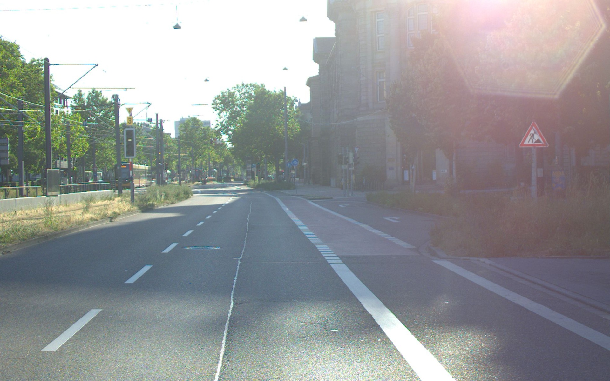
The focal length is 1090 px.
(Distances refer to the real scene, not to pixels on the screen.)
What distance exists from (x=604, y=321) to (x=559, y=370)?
297cm

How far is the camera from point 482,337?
10234mm

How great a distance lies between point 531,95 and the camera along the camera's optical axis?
3246 cm

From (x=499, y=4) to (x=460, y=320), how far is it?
39623 millimetres

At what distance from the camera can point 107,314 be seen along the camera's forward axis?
38.9 feet

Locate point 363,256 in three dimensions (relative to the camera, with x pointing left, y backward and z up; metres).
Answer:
(-1.12, -20.25, -1.28)

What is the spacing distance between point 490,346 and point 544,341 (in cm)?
58

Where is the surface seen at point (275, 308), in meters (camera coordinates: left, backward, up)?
(0.31, -12.44, -1.38)

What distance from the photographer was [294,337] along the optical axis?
1020 centimetres

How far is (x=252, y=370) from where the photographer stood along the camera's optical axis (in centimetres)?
848

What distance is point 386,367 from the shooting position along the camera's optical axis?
8.62 metres

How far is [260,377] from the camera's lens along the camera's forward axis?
324 inches

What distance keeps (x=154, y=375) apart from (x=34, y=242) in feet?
49.0

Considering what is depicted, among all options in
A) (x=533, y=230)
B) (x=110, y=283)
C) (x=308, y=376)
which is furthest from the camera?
(x=533, y=230)

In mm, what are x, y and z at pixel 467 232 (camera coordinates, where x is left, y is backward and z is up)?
(-3295, -21803, -909)

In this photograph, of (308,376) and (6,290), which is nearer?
(308,376)

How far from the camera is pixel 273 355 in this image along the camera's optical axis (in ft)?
30.1

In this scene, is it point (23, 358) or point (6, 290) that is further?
point (6, 290)

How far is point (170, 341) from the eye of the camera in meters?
9.98

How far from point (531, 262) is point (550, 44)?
15837 millimetres

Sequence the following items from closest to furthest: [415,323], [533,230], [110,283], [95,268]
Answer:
[415,323], [110,283], [95,268], [533,230]

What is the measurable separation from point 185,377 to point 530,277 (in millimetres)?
8668
